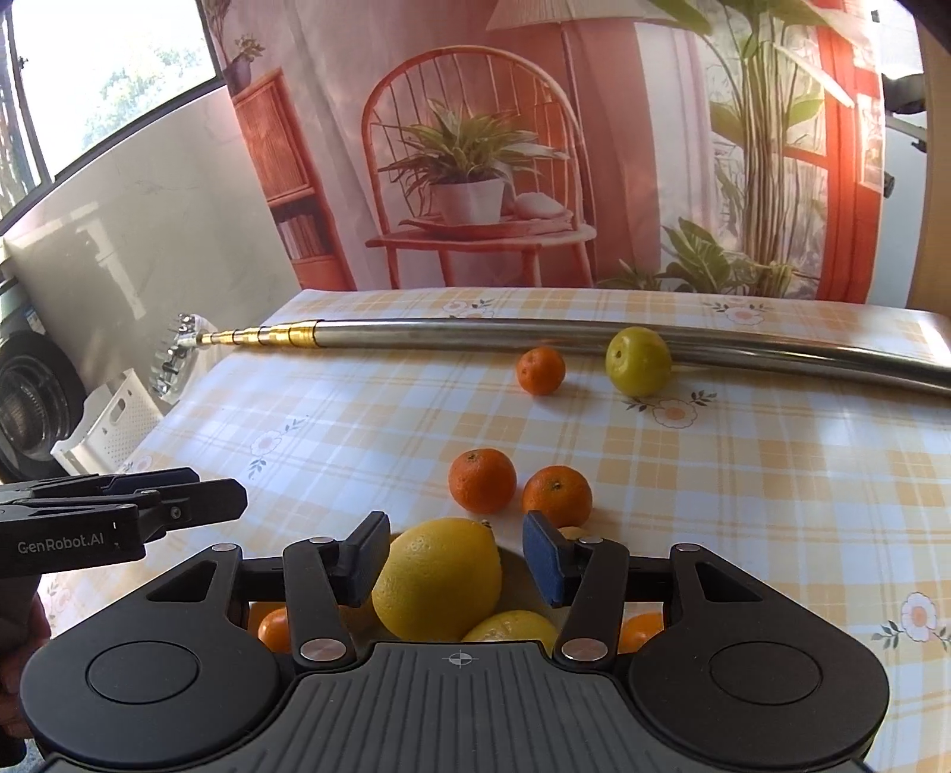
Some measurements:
**If the robot picked up the yellow fruit @ (639, 361), would it need to carry it left or right to reach the orange @ (480, 473)?
A) left B) right**
A)

**is the orange @ (480, 473) less than 5cm across
A) No B) Yes**
B)

